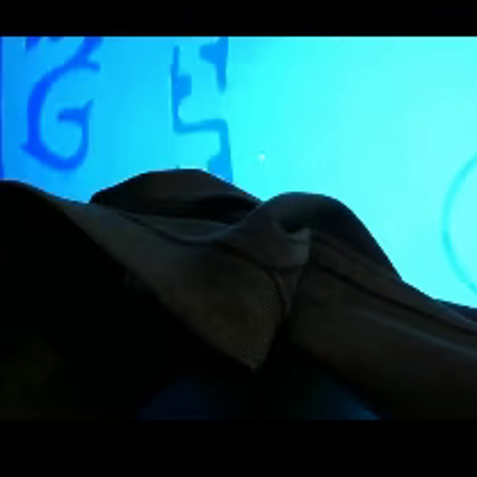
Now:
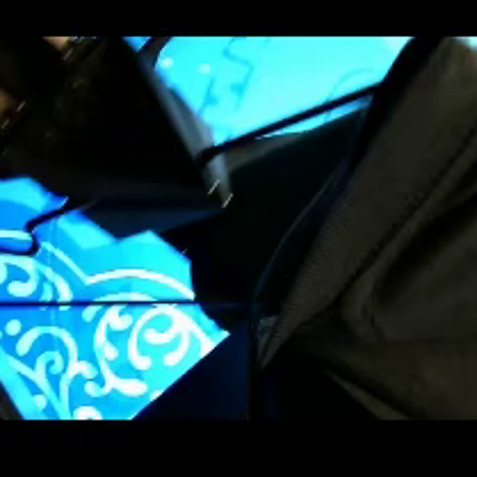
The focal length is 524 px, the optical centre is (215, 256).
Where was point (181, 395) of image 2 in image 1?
on the gripper
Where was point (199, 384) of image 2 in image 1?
on the gripper
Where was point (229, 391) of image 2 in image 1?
on the gripper
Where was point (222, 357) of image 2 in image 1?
on the gripper
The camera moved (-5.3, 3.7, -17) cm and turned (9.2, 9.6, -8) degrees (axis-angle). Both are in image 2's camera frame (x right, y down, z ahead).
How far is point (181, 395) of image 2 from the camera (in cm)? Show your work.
In image 1: it moves with the camera, so can't triangulate
Depth ~ 11.3 cm
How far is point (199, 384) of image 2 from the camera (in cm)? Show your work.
In image 1: it moves with the camera, so can't triangulate
Depth ~ 11.8 cm
